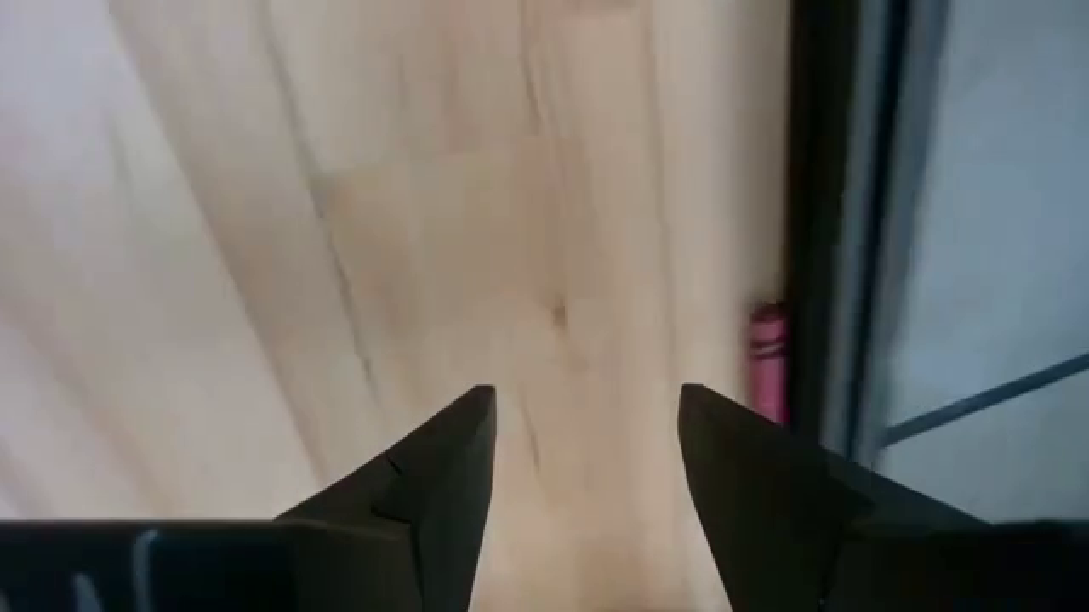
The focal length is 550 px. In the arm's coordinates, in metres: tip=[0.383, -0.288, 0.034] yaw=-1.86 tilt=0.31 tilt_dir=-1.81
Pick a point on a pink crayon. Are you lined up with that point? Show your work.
Pink crayon: pixel (766, 359)
Spot straight below the gripper: (545, 345)
Error right in the picture ~ 0.060 m
Error up in the picture ~ -0.007 m
Picture right, in the arm's axes = (cos(yaw), sin(yaw)) = (cos(-1.86), sin(-1.86)) = (-0.285, -0.958)
Picture up, in the arm's axes = (-sin(yaw), cos(yaw)) = (0.958, -0.285)
Move = error right * picture right + error up * picture up = 0.060 * (-0.285, -0.958) + (-0.007) * (0.958, -0.285) = (-0.024, -0.055) m
Target = tip + move = (0.383, -0.288) + (-0.024, -0.055) = (0.359, -0.343) m
Length of the move = sqrt((-0.024)**2 + (-0.055)**2) = 0.060 m
Lined up (within 0.02 m)? 0.060 >= 0.02, so no
